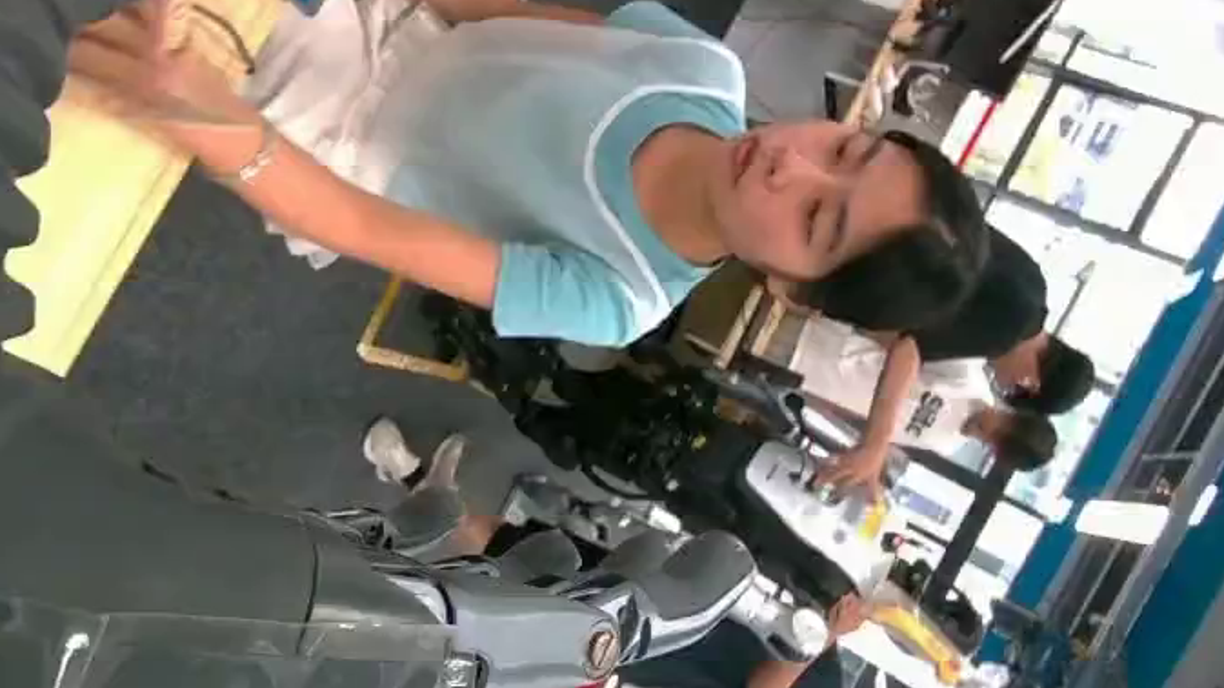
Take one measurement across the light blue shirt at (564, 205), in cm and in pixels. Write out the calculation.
True span ~ 39.0 cm
Edge pixels: (564, 24), (564, 339)
Span in the image = 339 - 24 = 315 px
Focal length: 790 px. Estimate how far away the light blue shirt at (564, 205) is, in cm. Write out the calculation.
Depth = focal length * true span / span in the image = 790 * 39.0 / 315 = 97.8 cm
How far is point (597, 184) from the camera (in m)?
0.905
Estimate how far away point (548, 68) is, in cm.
94.5
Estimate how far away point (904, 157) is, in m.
0.736
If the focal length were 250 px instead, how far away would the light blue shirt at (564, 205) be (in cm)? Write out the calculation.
Depth = focal length * true span / span in the image = 250 * 39.0 / 315 = 31.0 cm
